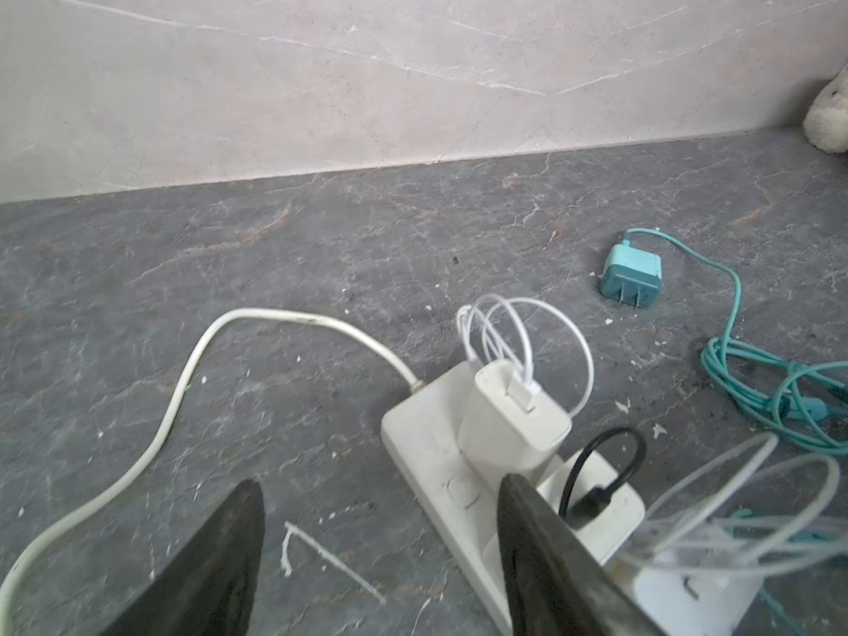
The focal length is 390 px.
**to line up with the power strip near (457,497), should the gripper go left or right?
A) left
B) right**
B

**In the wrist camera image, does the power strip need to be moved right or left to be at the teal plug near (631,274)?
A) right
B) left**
A

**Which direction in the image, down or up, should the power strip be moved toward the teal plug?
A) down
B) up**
B

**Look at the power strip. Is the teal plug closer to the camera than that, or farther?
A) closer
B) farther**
B

